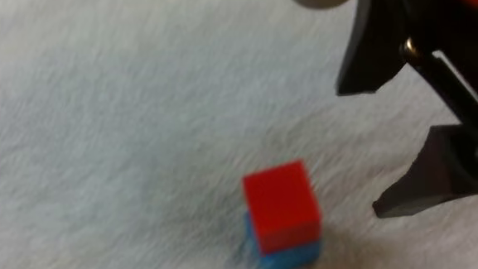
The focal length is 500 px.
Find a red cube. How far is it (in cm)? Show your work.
Location: (281, 206)
Edges: (272, 168), (293, 246)
Size in pixels = √((293 - 272)² + (246 - 168)²) = 81 px
Real size ≈ 5.3 cm
Depth = focal length · real size / size in pixels = 500 · 5.3 / 81 = 32.7 cm
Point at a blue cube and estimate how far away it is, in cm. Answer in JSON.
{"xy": [289, 255], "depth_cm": 33.6}
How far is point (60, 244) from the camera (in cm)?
37.4
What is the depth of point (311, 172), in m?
0.392
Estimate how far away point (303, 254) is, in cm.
34.2
